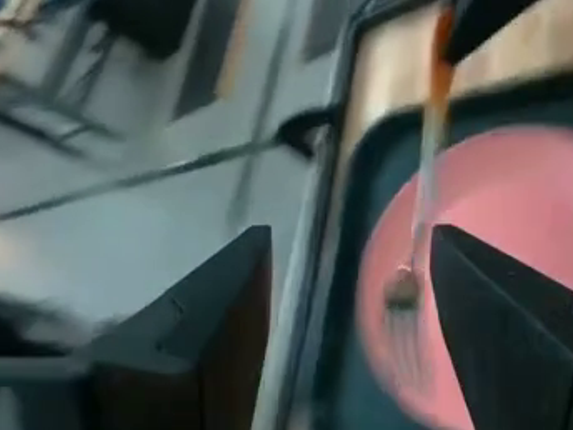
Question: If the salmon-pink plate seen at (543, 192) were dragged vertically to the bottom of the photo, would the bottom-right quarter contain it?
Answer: Yes

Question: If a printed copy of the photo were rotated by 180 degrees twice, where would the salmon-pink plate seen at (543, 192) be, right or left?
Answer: Right

